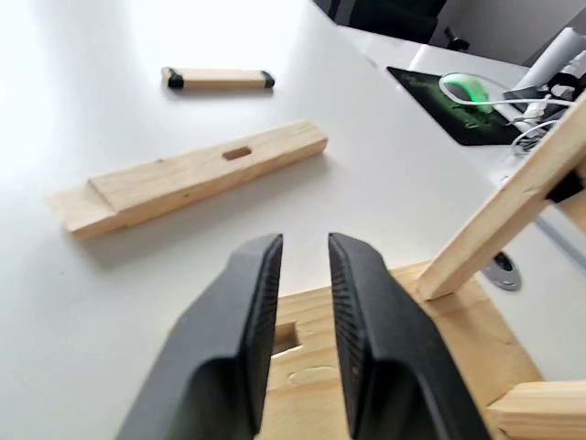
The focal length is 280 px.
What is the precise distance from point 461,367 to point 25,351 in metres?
0.253

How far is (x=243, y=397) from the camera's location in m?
0.060

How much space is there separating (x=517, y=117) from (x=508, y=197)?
68.4 centimetres

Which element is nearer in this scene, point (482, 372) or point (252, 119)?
point (482, 372)

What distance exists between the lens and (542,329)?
0.853 ft

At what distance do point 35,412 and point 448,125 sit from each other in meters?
0.610

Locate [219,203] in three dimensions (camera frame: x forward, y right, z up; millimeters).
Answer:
(231, -66, 23)

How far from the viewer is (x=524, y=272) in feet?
0.993

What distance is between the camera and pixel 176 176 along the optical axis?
0.684 feet

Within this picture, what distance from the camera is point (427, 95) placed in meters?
0.556

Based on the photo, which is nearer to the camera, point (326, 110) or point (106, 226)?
point (106, 226)

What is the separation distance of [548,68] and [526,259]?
99.9cm

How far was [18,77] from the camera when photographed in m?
0.241

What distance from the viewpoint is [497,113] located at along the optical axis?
63.2 cm

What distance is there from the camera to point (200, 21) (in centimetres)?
41.6

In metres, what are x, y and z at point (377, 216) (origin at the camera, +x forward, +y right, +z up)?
(0.284, 0.081, 0.016)

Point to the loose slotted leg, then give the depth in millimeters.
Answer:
(184, 175), 212 millimeters

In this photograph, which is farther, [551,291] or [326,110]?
[326,110]
